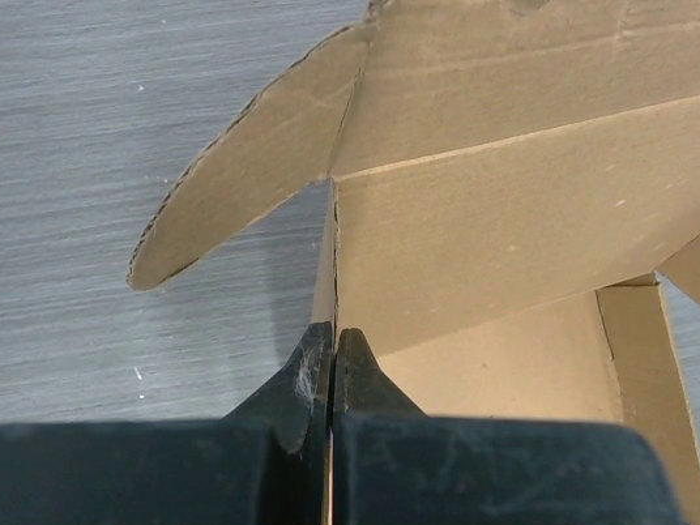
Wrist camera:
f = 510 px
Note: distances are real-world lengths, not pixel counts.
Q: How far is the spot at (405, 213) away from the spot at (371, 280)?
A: 4.2 cm
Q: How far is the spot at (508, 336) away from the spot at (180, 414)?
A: 25.0 cm
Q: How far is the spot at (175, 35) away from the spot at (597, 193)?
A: 33.1 cm
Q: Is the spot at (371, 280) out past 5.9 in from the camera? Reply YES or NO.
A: YES
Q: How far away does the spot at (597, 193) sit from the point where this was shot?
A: 18.9 cm
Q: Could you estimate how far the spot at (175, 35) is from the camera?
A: 38.5 cm
